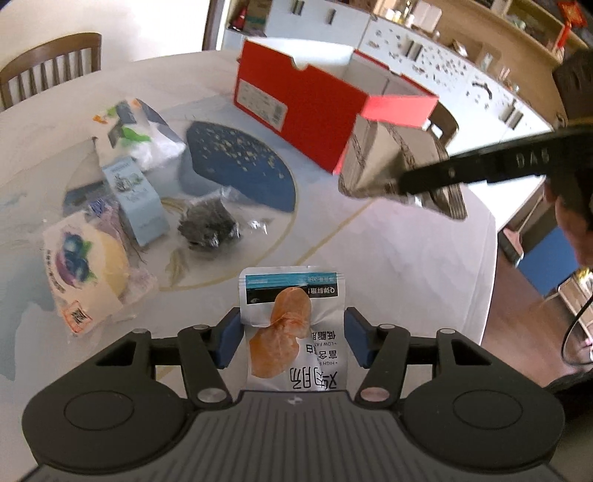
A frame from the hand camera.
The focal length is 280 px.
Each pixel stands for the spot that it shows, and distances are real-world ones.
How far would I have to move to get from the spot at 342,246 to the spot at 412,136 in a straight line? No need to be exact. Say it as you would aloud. One hundred nineteen millimetres.
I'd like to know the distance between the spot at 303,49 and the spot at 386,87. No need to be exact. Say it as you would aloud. One hundred eighty-three millimetres.
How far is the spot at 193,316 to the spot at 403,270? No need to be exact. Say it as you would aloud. One hundred ninety-seven millimetres.
